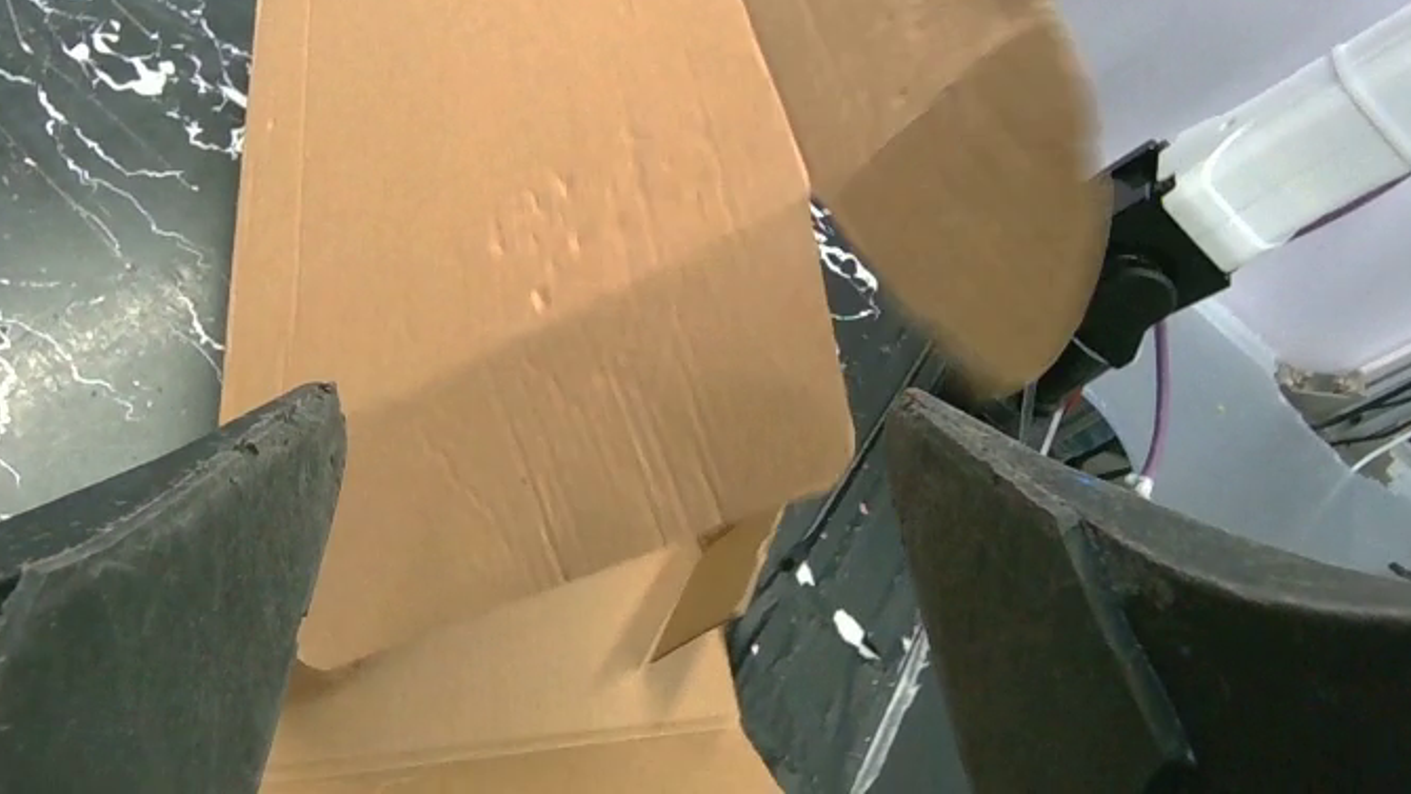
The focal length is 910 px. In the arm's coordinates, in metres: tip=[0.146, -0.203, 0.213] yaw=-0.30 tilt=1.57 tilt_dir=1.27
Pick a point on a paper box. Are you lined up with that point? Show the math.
Paper box: at (658, 13)
Going straight down, the gripper lands at: (415, 624)
Offset right in the image ~ 0.011 m
Offset up in the image ~ 0.120 m
Image right, in the arm's axes = (cos(yaw), sin(yaw)) = (cos(-0.30), sin(-0.30)) = (0.955, -0.296)
Image up, in the arm's axes = (-sin(yaw), cos(yaw)) = (0.296, 0.955)
Move = offset right * image right + offset up * image up = 0.011 * (0.955, -0.296) + 0.120 * (0.296, 0.955) = (0.046, 0.111) m
Target = tip + move = (0.146, -0.203) + (0.046, 0.111) = (0.192, -0.092) m
Length of the move = sqrt(0.046**2 + 0.111**2) = 0.120 m
Lined up (within 0.02 m)? 0.120 >= 0.02, so no
